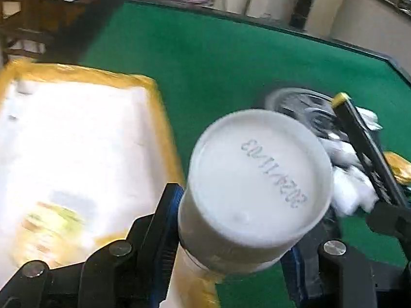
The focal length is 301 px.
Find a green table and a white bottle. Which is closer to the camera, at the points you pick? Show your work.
Green table: at (240, 47), depth ≈ 61.6 cm
White bottle: at (258, 183), depth ≈ 6.3 cm
Depths: 6.3 < 61.6
Closer to the camera: white bottle
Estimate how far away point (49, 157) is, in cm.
26.1
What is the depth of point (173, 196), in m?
0.103
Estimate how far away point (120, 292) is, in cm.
6.2
